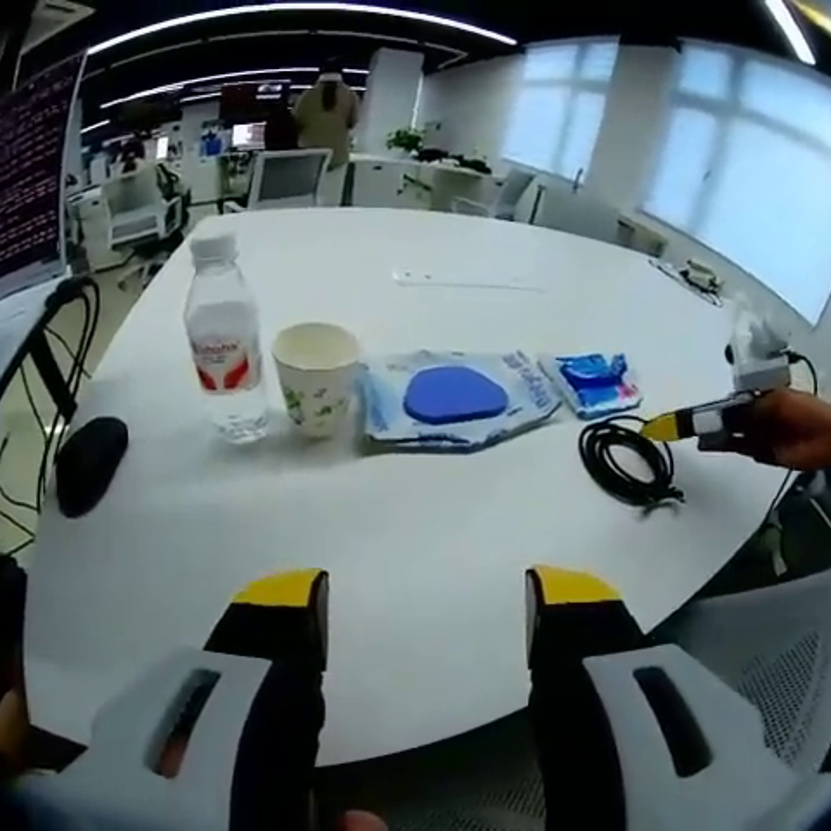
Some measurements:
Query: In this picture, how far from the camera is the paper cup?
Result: 0.278 m
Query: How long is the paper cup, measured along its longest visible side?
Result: 0.095 m
